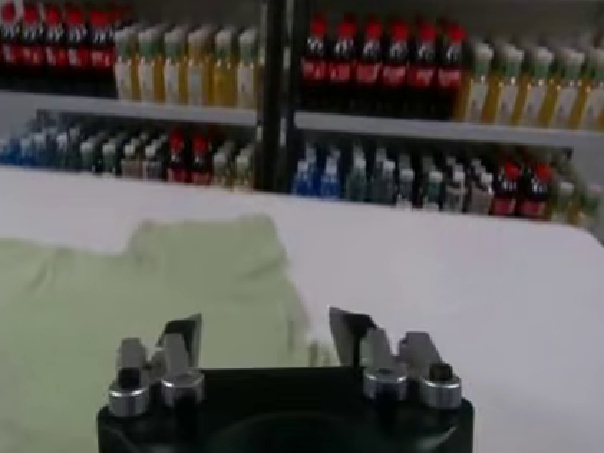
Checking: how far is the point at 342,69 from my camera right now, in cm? 130.0 centimetres.
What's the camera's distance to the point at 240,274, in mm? 506 millimetres.
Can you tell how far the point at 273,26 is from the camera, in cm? 116.4 centimetres.
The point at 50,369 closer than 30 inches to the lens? Yes.
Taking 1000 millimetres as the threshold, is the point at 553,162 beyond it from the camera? Yes.
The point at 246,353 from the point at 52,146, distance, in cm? 134.5 centimetres.
